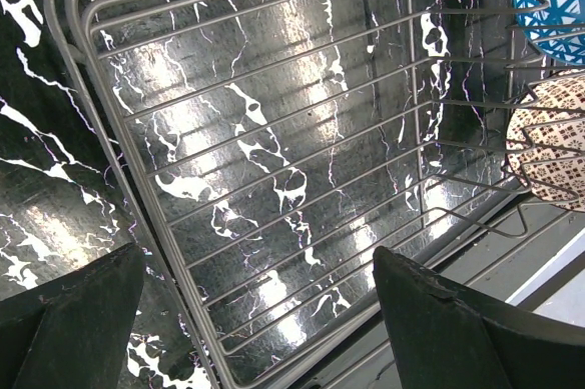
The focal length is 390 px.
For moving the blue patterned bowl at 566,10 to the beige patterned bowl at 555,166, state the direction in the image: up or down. down
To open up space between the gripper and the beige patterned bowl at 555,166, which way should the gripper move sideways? left
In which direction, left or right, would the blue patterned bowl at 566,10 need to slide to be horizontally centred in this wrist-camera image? left
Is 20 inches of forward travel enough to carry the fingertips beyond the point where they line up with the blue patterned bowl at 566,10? yes
